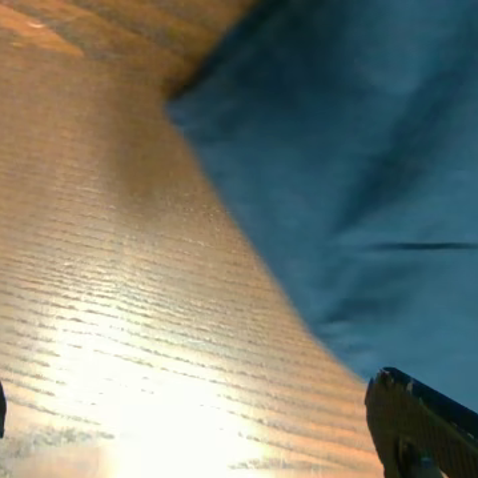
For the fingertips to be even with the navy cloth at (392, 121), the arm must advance 14.6 cm.
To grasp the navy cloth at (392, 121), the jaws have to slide right.
